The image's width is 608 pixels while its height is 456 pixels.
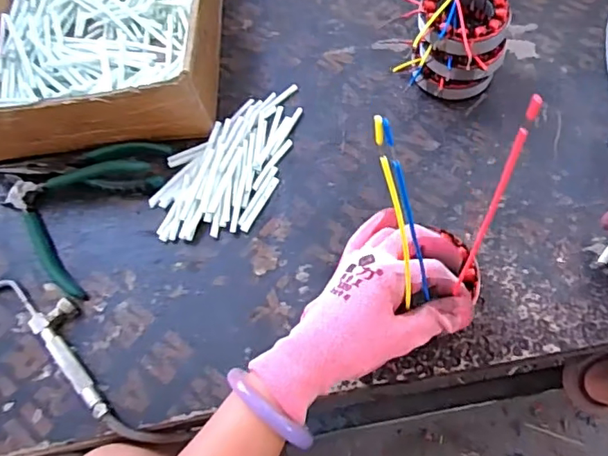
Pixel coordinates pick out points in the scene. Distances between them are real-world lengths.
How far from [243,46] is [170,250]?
25.0 centimetres

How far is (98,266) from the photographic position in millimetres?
501

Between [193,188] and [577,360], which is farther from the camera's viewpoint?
[577,360]

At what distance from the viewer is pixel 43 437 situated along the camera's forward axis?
0.450 m

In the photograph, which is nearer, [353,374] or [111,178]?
[353,374]

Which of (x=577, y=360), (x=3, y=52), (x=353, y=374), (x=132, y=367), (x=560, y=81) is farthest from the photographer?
(x=577, y=360)

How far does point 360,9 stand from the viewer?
1.962ft

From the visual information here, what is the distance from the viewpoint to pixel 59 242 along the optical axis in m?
0.516

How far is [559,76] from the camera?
507 millimetres

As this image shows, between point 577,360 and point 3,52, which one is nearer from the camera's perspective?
point 3,52

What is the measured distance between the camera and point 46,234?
0.521 metres

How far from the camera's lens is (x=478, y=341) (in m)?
0.414

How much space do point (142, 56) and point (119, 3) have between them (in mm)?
84

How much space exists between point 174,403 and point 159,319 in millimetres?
68

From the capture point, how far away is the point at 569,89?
0.500 metres

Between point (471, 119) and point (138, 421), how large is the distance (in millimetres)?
393

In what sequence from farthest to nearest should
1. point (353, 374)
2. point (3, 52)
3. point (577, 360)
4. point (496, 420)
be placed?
point (496, 420) → point (577, 360) → point (3, 52) → point (353, 374)

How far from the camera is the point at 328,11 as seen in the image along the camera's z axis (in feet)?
1.967

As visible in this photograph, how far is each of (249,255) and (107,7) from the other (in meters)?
0.351

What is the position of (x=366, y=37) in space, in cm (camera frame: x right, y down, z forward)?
(7.4, -22.2, 57.4)

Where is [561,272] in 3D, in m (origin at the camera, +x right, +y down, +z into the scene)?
(0.224, 0.038, 0.423)

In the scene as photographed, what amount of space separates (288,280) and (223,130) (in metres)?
0.167

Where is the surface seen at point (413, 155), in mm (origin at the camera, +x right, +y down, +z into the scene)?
(110, -73, 495)
